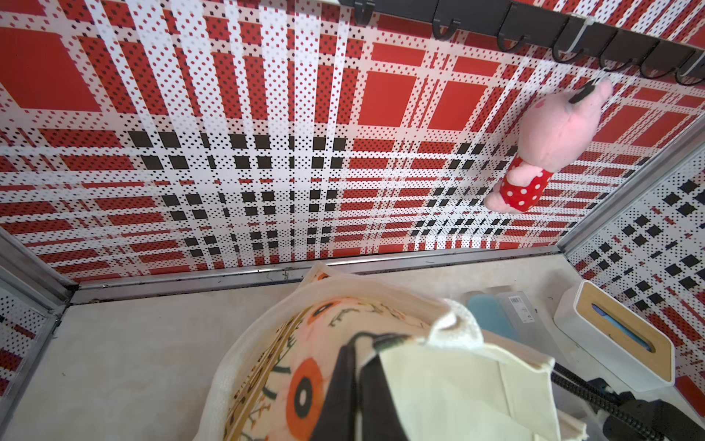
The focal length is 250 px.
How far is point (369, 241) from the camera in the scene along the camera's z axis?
23.56 inches

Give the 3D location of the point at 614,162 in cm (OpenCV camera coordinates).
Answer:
(58.3, -11.7, 55.6)

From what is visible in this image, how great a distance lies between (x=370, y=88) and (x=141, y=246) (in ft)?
1.50

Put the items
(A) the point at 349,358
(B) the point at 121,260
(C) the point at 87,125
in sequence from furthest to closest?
(B) the point at 121,260 > (C) the point at 87,125 > (A) the point at 349,358

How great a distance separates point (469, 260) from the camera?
0.66 m

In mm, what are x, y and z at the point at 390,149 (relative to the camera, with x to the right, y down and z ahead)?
(57, -106, 409)

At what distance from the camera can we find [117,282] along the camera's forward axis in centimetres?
46.3

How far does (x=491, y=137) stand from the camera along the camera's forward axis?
43.8cm

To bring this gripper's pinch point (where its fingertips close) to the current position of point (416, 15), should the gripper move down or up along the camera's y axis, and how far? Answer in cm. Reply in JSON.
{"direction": "up", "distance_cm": 23.4}

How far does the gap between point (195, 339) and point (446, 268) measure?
0.53m

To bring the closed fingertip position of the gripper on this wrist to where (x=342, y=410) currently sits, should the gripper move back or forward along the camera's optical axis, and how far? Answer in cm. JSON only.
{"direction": "back", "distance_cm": 3.2}

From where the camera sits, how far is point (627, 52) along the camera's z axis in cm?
31.7

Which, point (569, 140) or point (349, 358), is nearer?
point (349, 358)

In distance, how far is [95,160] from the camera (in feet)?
1.01

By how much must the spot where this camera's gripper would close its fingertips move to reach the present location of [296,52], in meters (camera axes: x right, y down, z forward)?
(-0.067, -0.224, 0.181)

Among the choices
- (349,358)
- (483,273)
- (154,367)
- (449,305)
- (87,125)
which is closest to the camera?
(349,358)

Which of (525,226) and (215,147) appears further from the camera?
(525,226)

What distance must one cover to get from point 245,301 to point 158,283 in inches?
6.76

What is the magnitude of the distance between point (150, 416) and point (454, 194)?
0.62 meters

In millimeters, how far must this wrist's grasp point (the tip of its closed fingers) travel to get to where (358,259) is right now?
506

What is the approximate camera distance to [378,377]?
0.08 metres

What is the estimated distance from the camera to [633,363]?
47.4 cm

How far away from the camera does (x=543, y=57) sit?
34.4cm

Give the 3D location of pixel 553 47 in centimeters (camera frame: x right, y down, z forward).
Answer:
(23.2, -18.7, 29.0)

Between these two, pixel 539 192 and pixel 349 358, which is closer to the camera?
pixel 349 358

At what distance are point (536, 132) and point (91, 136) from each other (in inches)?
22.27

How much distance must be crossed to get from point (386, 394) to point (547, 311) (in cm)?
68.8
